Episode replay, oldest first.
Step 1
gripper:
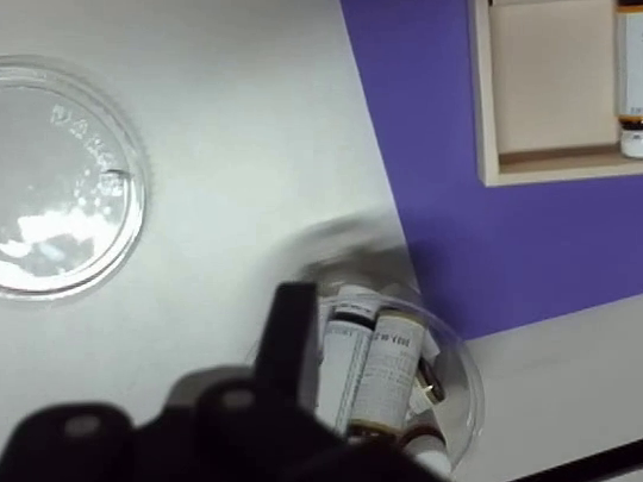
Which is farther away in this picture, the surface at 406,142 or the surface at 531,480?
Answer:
surface at 531,480
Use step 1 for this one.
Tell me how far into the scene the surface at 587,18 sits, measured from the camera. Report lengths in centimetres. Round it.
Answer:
42
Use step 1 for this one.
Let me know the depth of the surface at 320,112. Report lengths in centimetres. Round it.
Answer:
44
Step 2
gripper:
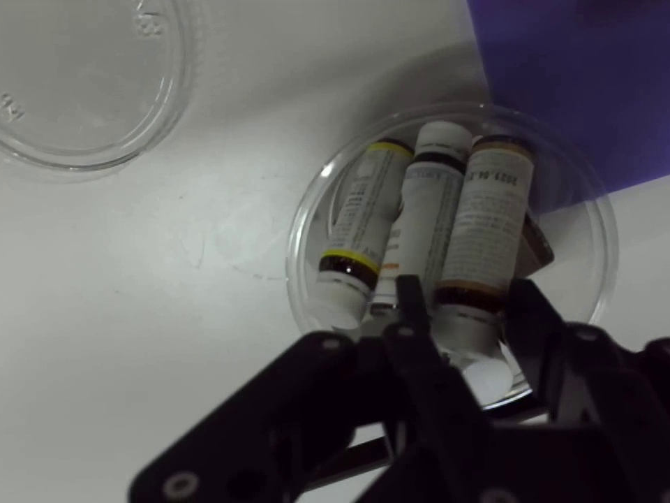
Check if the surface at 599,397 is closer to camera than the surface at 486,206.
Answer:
yes
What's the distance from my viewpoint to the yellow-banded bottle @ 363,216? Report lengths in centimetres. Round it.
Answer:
20
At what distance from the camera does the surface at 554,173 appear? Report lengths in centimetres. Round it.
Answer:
24
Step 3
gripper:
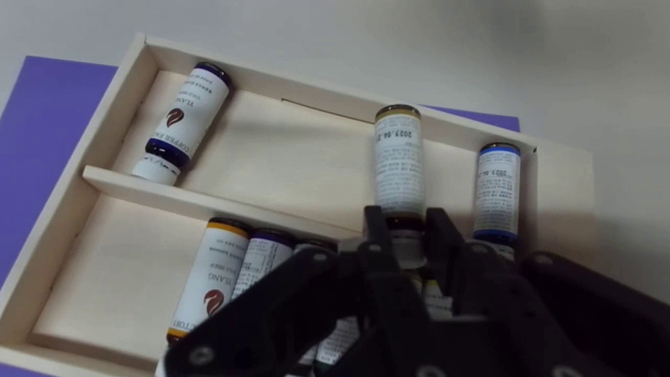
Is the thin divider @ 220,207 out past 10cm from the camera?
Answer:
yes
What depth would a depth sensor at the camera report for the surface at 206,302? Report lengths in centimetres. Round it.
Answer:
18
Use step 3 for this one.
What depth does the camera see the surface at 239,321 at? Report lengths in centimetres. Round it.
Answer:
9
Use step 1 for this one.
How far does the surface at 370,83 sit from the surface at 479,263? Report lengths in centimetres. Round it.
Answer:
11
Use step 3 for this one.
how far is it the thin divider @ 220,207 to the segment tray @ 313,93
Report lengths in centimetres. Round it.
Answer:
9
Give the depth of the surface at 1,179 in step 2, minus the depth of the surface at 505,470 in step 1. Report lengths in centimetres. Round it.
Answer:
-25
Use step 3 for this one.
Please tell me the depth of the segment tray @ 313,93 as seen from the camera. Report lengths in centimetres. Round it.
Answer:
24
